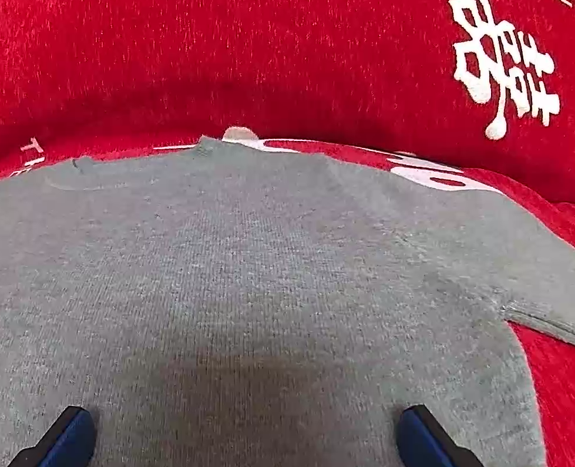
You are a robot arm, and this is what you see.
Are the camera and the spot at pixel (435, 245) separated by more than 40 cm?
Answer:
No.
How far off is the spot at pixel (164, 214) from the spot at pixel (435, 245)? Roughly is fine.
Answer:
Around 16 cm.
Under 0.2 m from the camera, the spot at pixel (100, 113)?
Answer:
No.
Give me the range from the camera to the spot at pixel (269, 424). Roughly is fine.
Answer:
Around 10 cm.
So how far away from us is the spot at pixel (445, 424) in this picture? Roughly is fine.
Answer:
Around 10 cm.
